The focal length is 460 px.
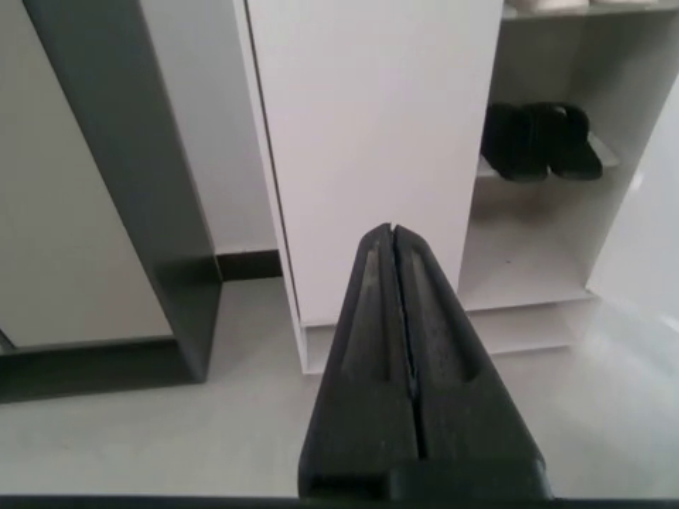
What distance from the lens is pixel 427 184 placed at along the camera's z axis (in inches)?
24.13

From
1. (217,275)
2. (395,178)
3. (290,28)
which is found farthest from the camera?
(217,275)

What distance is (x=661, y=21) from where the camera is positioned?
1.884 ft

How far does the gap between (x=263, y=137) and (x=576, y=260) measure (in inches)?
23.96

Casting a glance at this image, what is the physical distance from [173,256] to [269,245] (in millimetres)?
275

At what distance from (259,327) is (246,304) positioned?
0.228 feet

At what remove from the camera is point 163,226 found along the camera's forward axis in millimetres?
741

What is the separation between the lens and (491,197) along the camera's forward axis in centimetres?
96.9

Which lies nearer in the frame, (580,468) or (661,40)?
(661,40)

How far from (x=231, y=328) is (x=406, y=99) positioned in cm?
61.9

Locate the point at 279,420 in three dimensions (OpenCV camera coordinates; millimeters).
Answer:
(-104, 292, 804)

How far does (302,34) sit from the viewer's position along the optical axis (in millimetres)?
483

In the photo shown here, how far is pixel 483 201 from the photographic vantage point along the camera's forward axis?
0.954 m

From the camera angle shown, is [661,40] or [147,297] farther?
[147,297]

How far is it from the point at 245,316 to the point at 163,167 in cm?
35.9

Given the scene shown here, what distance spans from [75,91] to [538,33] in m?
0.712

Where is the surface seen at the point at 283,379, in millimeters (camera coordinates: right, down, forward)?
(-103, 236, 864)

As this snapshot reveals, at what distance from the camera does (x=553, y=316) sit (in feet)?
2.909

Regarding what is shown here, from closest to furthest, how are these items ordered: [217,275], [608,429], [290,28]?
[290,28], [608,429], [217,275]

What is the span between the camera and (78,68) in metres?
0.524

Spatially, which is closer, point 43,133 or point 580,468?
point 43,133

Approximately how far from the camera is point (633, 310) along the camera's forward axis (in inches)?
28.32

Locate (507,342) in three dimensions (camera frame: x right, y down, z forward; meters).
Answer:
(0.322, 0.170, 0.862)
